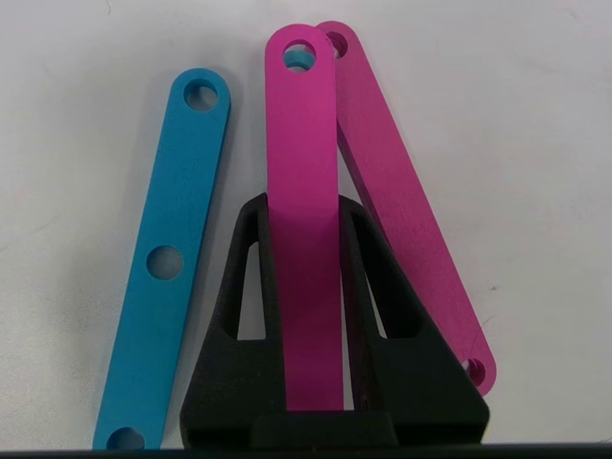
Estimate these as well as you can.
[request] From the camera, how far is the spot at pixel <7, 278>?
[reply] Its depth is about 11.1 cm.
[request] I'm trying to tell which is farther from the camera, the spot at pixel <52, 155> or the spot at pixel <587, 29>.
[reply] The spot at pixel <587, 29> sits farther back.
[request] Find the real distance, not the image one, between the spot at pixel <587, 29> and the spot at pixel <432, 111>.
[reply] The distance is about 7.6 cm.
